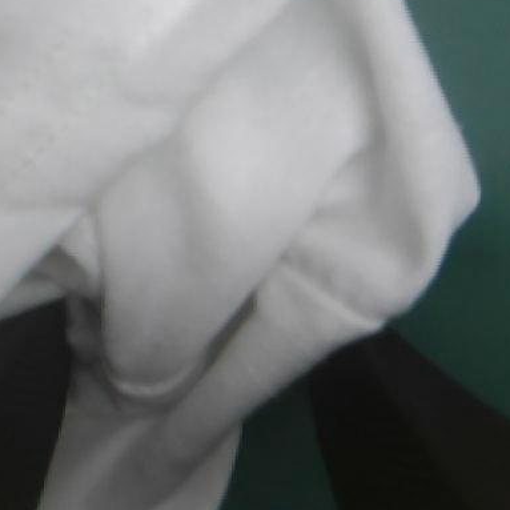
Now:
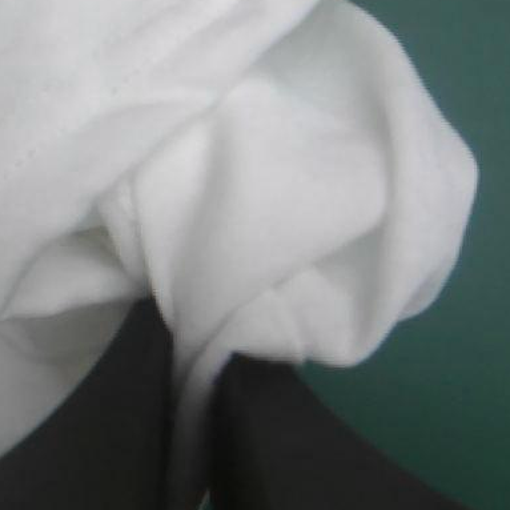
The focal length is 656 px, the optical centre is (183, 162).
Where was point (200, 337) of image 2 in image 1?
moved
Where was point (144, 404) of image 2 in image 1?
on the gripper
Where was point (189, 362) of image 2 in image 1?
moved
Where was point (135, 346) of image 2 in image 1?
on the gripper
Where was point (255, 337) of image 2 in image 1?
moved
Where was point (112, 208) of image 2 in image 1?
moved
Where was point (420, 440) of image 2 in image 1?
out of view
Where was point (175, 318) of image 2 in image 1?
moved
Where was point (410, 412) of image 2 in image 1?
out of view
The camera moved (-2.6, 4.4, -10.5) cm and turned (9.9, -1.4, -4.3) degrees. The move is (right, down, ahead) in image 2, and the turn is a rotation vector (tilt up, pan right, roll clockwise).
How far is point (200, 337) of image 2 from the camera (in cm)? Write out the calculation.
Match in image 1: it moved, so can't triangulate
Estimated depth ≈ 9.8 cm
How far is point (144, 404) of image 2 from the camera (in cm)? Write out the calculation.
Match in image 1: it moves with the camera, so can't triangulate
Estimated depth ≈ 8.1 cm
